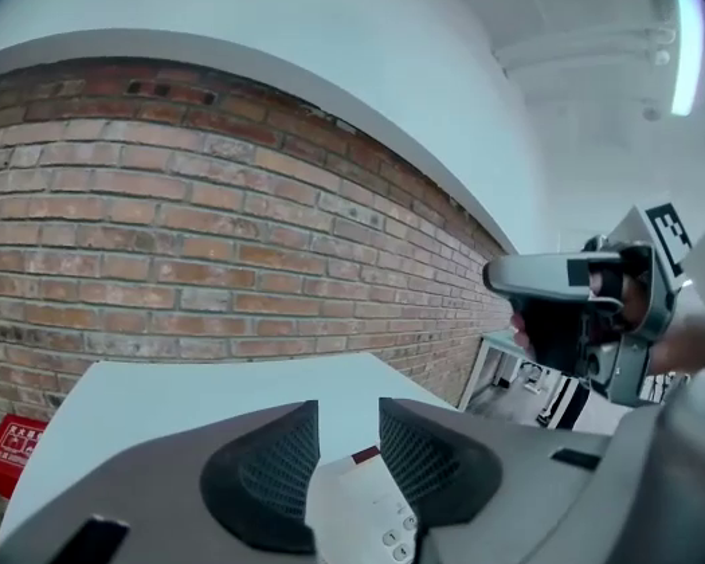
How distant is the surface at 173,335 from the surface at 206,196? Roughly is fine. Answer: 318 mm
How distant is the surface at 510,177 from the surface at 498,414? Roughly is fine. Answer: 2052 mm
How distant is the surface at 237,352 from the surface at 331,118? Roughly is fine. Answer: 683 mm
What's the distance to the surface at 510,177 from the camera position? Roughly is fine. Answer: 1005 mm
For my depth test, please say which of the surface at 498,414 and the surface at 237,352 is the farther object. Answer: The surface at 498,414
